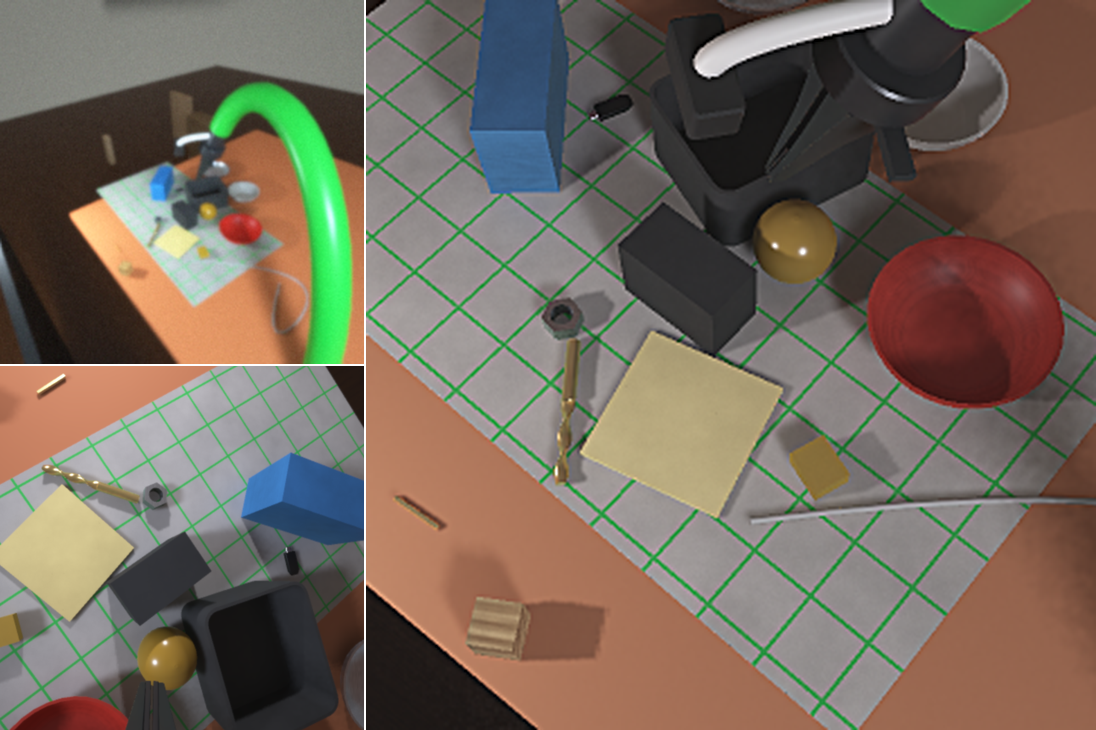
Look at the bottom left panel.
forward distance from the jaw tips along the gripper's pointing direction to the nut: 23.3 cm
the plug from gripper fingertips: 30.5 cm
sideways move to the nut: Right by 0.4 cm
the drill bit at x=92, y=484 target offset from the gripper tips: Left by 6.9 cm, up by 8.3 cm and forward by 21.7 cm
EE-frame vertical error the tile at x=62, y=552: Up by 1.2 cm
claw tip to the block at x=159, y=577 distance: 14.9 cm
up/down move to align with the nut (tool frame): Up by 7.6 cm
